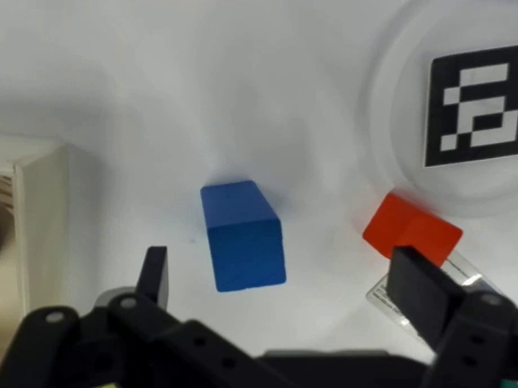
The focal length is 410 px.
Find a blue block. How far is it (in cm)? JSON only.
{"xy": [240, 216], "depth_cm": 17.7}
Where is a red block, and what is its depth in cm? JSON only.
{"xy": [403, 226], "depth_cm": 20.4}
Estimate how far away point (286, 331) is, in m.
0.254
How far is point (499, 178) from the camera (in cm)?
22.6
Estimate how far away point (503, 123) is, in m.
0.215
